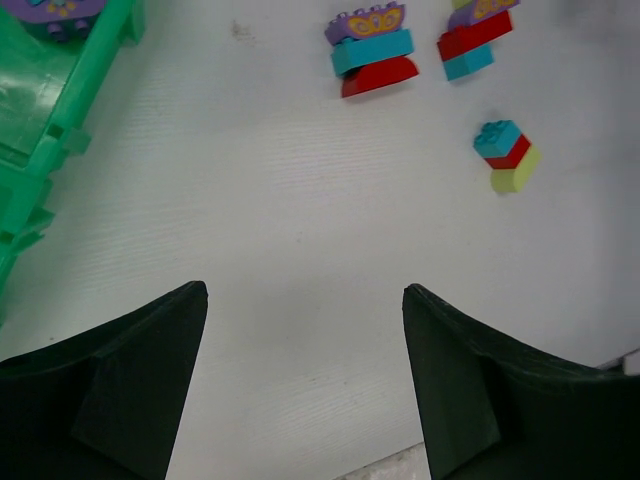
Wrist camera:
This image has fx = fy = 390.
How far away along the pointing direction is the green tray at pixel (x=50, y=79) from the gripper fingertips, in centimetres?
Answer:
Approx. 17 centimetres.
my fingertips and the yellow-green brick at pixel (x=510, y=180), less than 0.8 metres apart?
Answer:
Yes.
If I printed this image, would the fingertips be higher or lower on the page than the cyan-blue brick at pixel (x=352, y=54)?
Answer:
Lower.
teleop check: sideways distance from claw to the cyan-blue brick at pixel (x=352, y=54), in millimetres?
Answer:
33 millimetres right.
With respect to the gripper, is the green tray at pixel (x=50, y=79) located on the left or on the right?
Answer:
Left.
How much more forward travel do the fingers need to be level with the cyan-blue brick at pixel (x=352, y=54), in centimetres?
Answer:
Approx. 23 centimetres.
